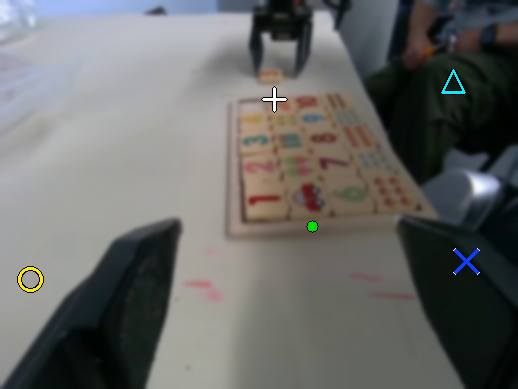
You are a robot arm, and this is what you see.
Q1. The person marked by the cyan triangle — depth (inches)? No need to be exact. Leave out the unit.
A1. 34

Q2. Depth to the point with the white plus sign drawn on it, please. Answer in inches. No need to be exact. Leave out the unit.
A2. 13

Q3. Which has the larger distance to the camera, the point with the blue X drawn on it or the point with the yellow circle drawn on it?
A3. point with the yellow circle drawn on it

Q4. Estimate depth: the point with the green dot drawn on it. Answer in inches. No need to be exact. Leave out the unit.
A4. 8

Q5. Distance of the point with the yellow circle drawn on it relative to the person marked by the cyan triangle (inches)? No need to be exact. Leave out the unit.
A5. 40

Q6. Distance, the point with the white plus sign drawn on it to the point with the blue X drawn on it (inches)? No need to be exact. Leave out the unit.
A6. 11

